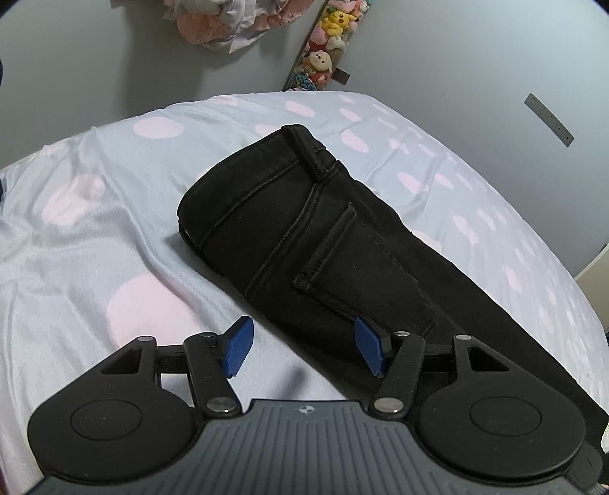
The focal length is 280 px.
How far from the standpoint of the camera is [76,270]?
164 mm

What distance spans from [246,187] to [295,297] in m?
0.085

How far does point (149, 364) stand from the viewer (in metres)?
0.075

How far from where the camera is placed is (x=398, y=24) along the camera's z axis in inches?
50.47

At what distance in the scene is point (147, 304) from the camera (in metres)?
0.177

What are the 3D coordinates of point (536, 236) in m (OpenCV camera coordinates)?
(0.922, -0.075, 0.846)

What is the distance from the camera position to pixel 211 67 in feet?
3.690

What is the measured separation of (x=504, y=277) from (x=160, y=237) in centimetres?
55.4

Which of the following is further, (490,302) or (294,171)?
(490,302)

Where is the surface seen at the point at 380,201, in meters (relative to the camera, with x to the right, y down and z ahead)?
(0.082, -0.058, 0.294)

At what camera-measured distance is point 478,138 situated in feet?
4.684

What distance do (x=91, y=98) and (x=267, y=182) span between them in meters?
1.076

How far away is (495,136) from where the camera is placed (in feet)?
4.472

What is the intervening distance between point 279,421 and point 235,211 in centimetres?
15.4

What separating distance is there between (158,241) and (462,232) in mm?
485

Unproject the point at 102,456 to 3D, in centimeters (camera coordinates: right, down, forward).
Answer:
(-4.3, 4.2, 3.7)

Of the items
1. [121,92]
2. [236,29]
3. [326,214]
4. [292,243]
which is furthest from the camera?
[121,92]

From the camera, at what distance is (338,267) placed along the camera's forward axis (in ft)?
0.659

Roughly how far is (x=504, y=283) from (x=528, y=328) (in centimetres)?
9.9

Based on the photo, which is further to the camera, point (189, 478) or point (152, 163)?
point (152, 163)

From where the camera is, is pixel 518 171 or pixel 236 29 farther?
pixel 518 171

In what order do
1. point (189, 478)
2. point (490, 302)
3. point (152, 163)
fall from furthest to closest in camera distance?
point (490, 302) → point (152, 163) → point (189, 478)

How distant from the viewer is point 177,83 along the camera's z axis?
1040 mm
